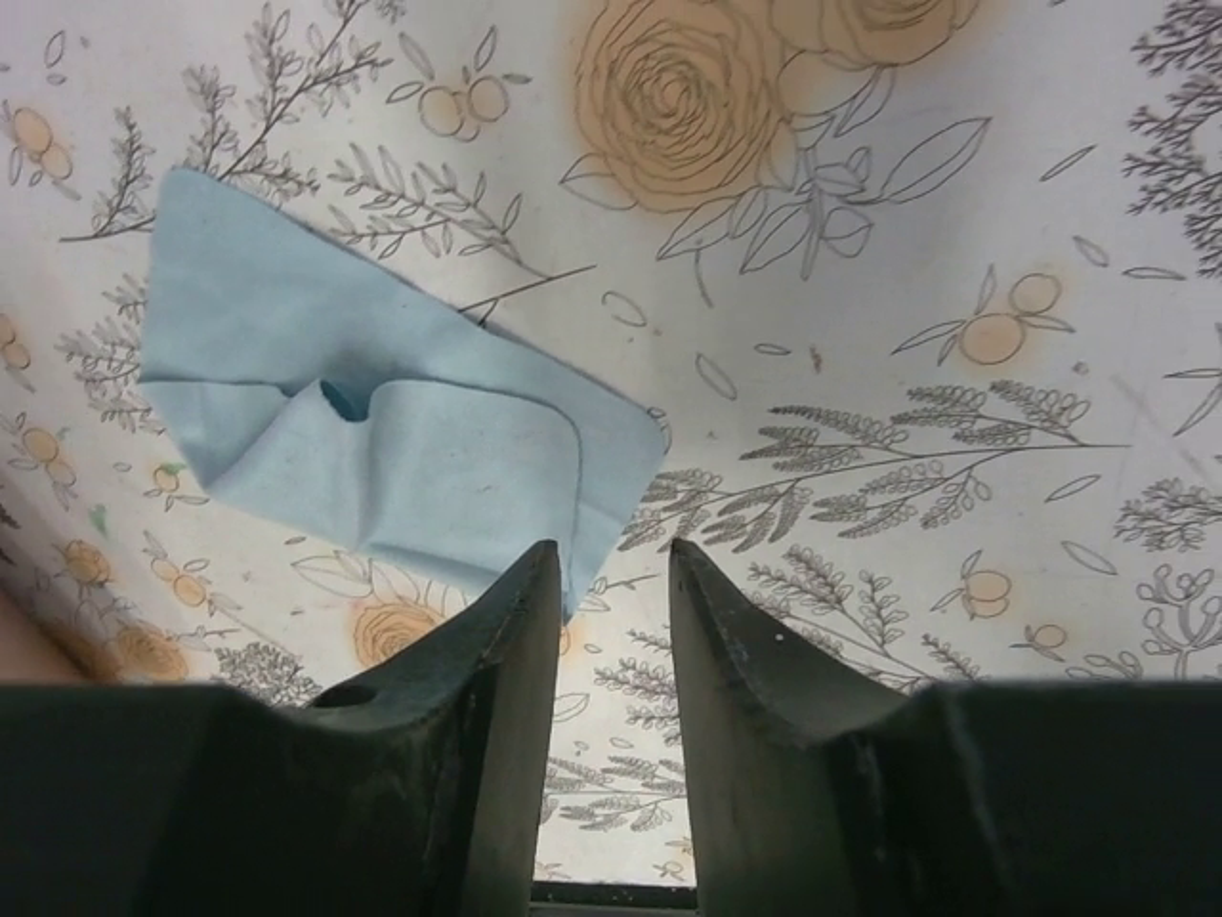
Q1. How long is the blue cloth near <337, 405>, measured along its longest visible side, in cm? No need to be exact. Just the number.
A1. 13

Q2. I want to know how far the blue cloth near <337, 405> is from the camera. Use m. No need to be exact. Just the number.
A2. 0.18

